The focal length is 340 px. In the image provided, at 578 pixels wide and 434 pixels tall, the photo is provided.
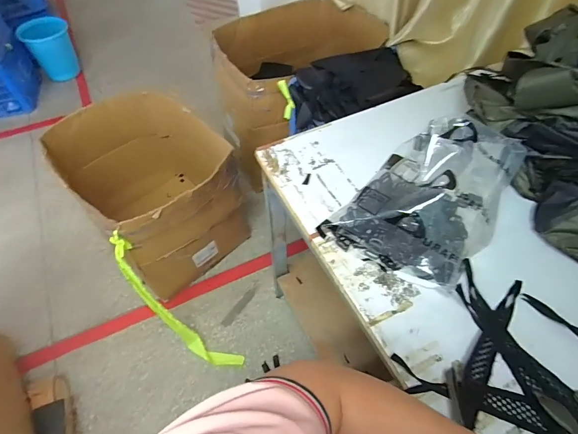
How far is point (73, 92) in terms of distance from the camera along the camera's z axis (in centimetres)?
207.9

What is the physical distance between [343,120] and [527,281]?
1.686ft

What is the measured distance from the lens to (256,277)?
4.588ft

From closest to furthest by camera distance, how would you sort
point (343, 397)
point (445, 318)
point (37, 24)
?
point (343, 397) < point (445, 318) < point (37, 24)

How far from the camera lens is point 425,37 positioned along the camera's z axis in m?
1.183

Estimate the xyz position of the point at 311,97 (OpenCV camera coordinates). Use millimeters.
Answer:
(68, -360, 1050)

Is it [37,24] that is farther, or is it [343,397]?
[37,24]

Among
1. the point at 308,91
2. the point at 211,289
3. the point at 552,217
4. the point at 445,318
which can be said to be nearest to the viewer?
the point at 445,318

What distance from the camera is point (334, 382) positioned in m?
0.314

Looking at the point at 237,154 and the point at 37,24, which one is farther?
the point at 37,24

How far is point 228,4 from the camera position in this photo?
246.9cm

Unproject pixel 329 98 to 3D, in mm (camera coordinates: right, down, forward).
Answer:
(121, -359, 1053)

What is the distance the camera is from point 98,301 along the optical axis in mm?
1329

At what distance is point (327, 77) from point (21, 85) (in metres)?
1.812

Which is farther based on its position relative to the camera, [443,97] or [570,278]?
[443,97]

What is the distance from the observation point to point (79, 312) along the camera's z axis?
1.316 metres

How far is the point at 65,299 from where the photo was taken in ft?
4.383

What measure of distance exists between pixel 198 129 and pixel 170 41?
135.1 centimetres

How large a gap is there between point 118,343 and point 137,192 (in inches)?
25.86

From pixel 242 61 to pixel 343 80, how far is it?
689 mm

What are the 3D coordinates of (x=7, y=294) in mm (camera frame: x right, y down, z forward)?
(-1116, 308, 1341)

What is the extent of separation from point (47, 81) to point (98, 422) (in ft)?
6.562

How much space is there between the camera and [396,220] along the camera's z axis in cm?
57.6
